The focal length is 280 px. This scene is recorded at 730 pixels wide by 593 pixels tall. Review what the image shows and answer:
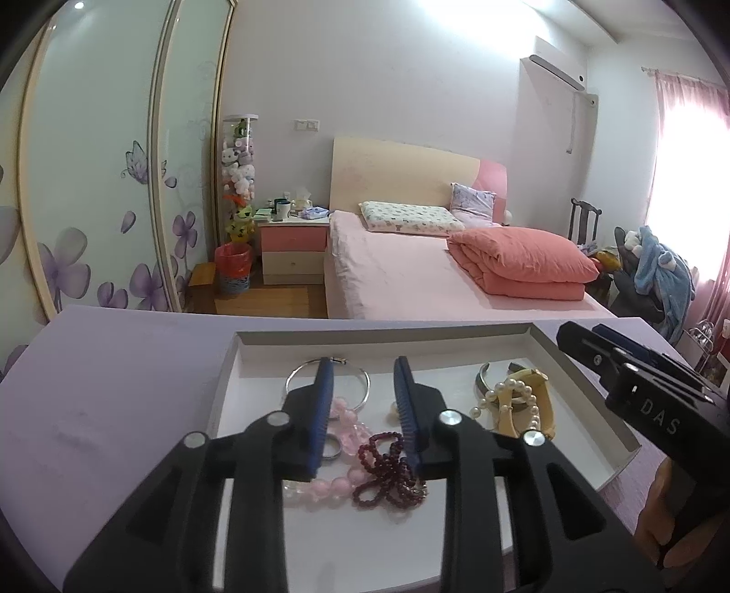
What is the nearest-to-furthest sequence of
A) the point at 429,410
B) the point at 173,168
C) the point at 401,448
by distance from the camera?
the point at 429,410
the point at 401,448
the point at 173,168

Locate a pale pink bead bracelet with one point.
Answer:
(340, 418)

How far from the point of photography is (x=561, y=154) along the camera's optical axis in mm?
2054

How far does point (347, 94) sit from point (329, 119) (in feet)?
0.802

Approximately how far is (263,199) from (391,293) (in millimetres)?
1420

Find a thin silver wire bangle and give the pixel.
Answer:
(368, 384)

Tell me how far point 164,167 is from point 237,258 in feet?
2.510

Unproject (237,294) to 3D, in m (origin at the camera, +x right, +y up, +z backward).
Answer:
(-0.843, 0.023, -1.732)

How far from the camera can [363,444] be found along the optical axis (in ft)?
0.570

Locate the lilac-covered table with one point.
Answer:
[105,388]

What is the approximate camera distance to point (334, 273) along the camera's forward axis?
137.6cm

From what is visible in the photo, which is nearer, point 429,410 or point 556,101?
point 429,410

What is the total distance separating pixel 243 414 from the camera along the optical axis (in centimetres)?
19.0

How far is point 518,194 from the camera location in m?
2.212

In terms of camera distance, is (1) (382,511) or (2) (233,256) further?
(2) (233,256)

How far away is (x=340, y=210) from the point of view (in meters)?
1.988

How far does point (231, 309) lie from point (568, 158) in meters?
3.375

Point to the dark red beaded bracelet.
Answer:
(388, 474)

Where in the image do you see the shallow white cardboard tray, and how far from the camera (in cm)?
[588,392], 20.2 cm

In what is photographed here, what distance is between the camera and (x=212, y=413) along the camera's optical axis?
0.527ft

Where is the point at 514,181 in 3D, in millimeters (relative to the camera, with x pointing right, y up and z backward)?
(1383, 1069, -2143)

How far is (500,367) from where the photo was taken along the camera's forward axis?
26.8 centimetres
